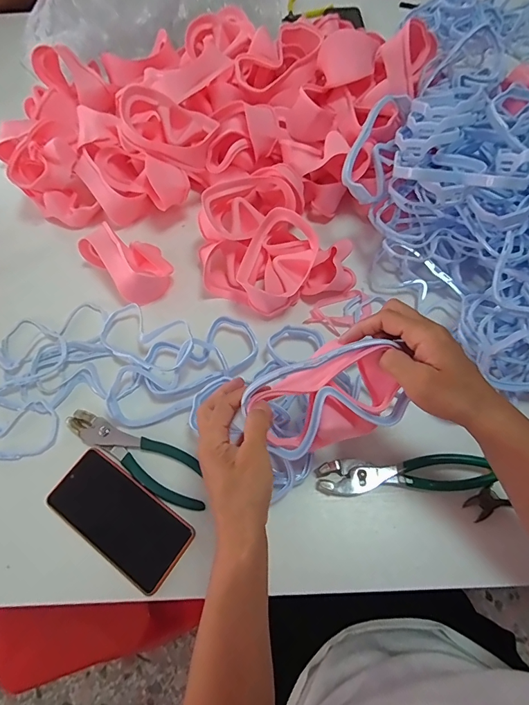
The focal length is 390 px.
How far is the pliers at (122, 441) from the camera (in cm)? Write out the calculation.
Opposite edges: (74, 412), (200, 475)
True size across the line of sight ≈ 16.9 cm
Size in pixels = √((200 − 74)² + (475 − 412)²) = 141 px
Depth = focal length × true size / size in pixels = 390 × 16.9 / 141 = 46.7 cm
